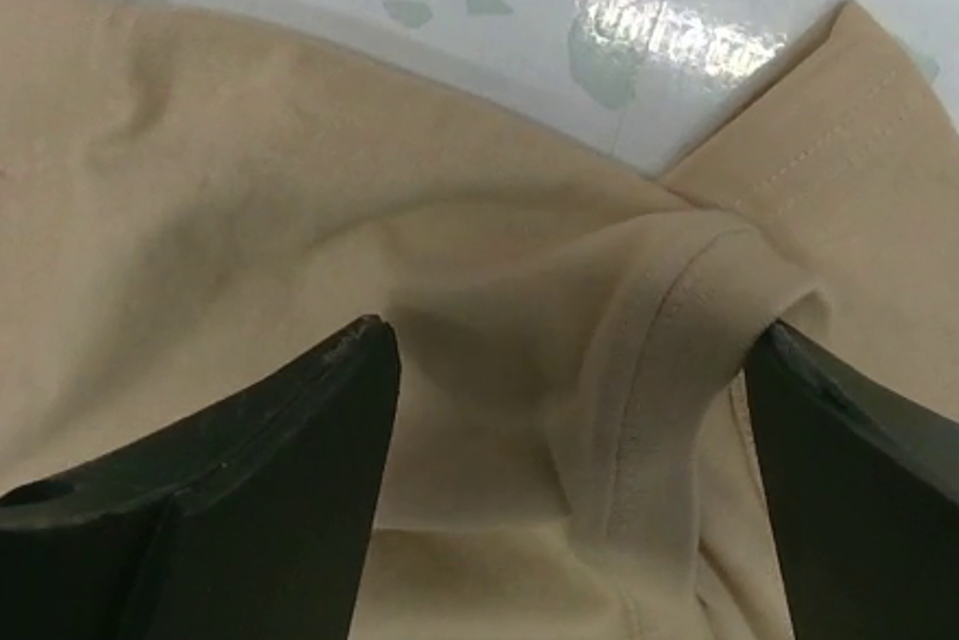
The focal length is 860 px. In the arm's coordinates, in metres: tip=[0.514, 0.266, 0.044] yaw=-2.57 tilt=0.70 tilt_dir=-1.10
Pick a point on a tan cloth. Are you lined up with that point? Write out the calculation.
Tan cloth: pixel (127, 204)
Spot straight below the gripper: (565, 327)
Gap right in the picture ≈ -0.075 m
Gap up in the picture ≈ 0.022 m
Picture right, in the arm's axes = (cos(yaw), sin(yaw)) = (cos(-2.57), sin(-2.57)) = (-0.841, -0.541)
Picture up, in the arm's axes = (-sin(yaw), cos(yaw)) = (0.541, -0.841)
Move = gap right × picture right + gap up × picture up = -0.075 × (-0.841, -0.541) + 0.022 × (0.541, -0.841) = (0.075, 0.022) m
Target = tip + move = (0.514, 0.266) + (0.075, 0.022) = (0.589, 0.288) m
Distance to move = √(0.075² + 0.022²) = 0.078 m
Lined up (within 0.02 m)? 0.078 ≥ 0.02, so no
